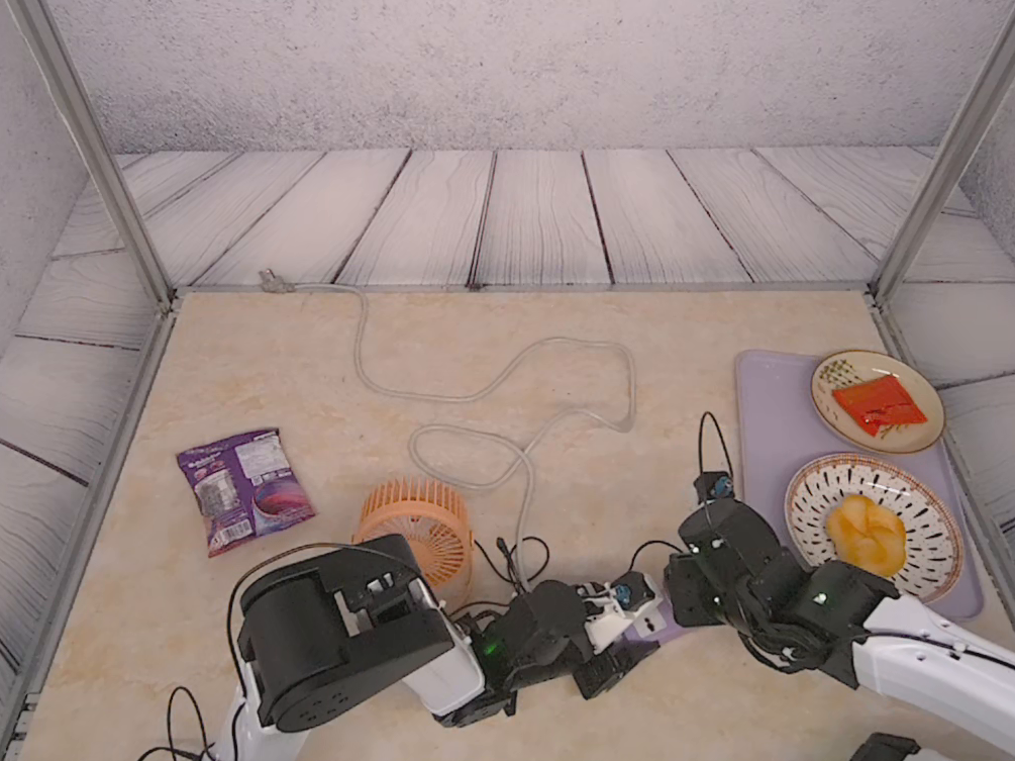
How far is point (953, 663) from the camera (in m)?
0.51
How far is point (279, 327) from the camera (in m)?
1.21
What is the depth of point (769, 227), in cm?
118.1
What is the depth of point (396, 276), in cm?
125.7
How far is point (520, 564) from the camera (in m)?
0.93
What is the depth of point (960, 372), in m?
1.08
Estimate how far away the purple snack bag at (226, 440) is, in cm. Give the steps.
Opposite edges: (176, 453), (277, 426)
Real size: about 13.3 cm
Size in the image = sqrt((277 - 176)^2 + (453 - 426)^2) = 105 px
Focal length: about 760 px
Depth = focal length * real size / size in the image = 760 * 13.3 / 105 = 96.3 cm
